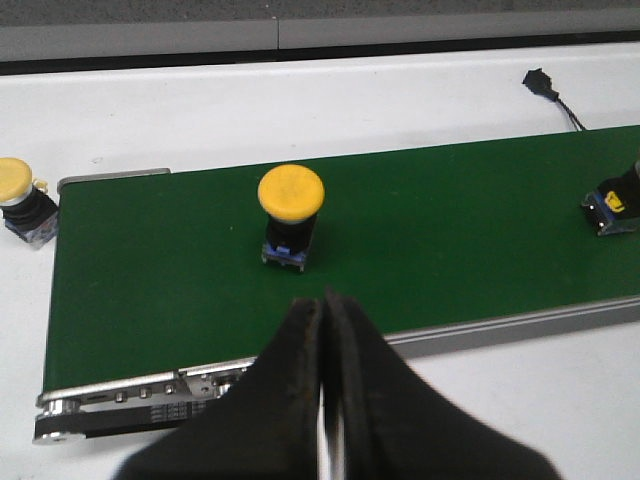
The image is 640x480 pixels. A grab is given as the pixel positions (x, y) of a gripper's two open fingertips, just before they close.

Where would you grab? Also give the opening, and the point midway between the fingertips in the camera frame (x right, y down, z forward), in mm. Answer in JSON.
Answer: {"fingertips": [[243, 213], [338, 217]], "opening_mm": 59, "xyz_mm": [-18, -1, 303]}

